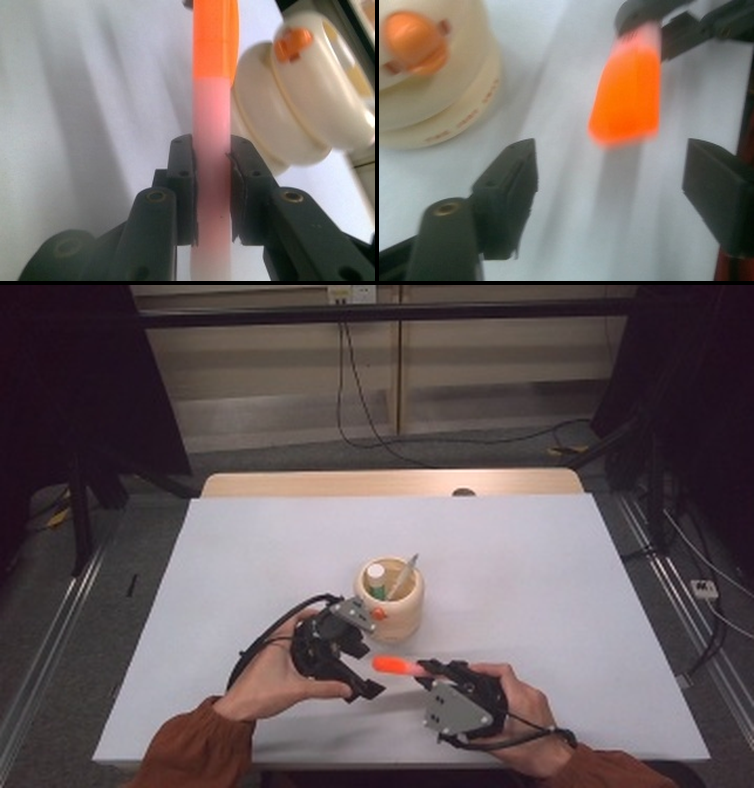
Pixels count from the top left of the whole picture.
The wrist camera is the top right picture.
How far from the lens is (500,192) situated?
6.7 centimetres

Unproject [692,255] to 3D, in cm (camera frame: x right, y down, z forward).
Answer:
(8.1, 7.4, 15.7)

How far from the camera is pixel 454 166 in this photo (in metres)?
0.161

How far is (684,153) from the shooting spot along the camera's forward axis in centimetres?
17.5

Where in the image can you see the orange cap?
[628, 93]

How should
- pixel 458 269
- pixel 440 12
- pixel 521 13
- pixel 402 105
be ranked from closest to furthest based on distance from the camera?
pixel 458 269 → pixel 440 12 → pixel 402 105 → pixel 521 13

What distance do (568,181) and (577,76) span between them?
2.99 inches

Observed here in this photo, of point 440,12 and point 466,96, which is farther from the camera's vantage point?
point 466,96

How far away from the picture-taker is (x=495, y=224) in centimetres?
6.9

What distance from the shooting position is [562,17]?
19.9cm

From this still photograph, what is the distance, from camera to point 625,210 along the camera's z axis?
0.162 metres

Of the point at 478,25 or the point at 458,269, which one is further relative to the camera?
the point at 478,25

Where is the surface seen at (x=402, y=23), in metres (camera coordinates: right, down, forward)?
(-0.050, -0.036, 0.081)

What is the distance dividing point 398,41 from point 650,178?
0.150 m

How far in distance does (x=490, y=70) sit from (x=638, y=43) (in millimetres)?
86

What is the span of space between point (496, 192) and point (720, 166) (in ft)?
0.218

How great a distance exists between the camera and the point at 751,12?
116 millimetres

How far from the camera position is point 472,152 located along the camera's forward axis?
164mm
